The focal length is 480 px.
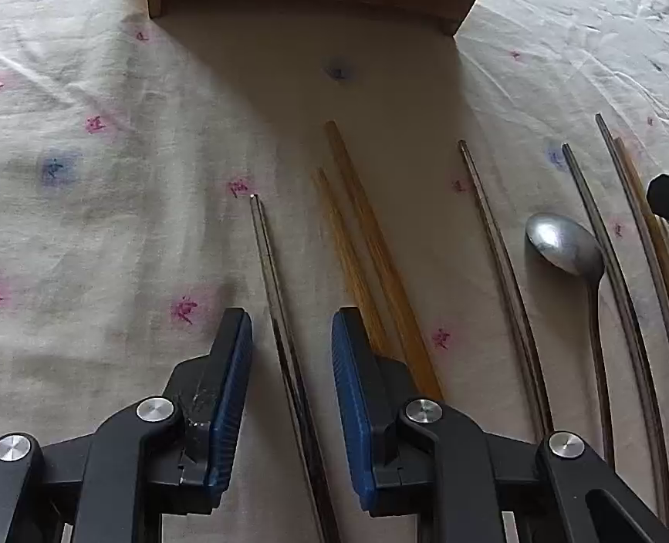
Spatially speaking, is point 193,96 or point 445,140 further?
point 445,140

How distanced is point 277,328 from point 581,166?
0.499 ft

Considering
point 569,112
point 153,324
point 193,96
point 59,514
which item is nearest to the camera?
point 59,514

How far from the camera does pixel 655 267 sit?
18.1cm

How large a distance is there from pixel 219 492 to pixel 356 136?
0.126 m

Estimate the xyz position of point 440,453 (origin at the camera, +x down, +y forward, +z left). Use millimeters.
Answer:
(30, 73, -18)

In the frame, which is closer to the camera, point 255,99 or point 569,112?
point 255,99

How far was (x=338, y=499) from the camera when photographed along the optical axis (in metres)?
0.120

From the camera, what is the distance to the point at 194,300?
0.418 ft

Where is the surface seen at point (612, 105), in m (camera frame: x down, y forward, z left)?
(-0.083, 0.216, -0.154)

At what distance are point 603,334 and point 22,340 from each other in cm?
19.4

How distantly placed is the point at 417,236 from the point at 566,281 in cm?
6.3

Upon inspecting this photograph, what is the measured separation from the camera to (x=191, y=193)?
0.138 metres

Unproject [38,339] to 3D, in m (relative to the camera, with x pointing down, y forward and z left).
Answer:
(0.021, 0.111, 0.079)

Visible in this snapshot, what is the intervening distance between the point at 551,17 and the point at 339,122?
0.576 feet

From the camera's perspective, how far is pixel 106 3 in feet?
0.505

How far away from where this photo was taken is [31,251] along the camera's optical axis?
118 millimetres

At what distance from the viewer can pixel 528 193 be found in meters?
0.175

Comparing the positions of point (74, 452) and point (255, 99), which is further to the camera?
point (255, 99)

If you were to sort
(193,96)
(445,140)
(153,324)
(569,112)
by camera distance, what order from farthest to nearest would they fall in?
1. (569,112)
2. (445,140)
3. (193,96)
4. (153,324)

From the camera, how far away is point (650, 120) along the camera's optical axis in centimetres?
22.3

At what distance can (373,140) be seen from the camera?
162mm

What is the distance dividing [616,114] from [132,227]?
0.239 m
